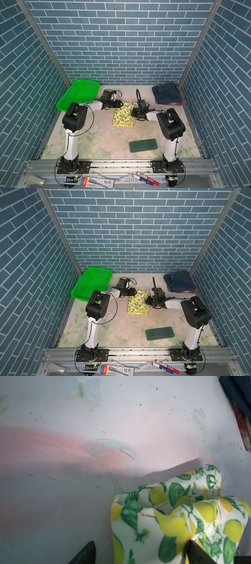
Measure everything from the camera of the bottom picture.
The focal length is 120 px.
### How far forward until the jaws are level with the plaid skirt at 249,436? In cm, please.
around 22.0 centimetres

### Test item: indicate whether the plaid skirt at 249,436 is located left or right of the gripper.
right

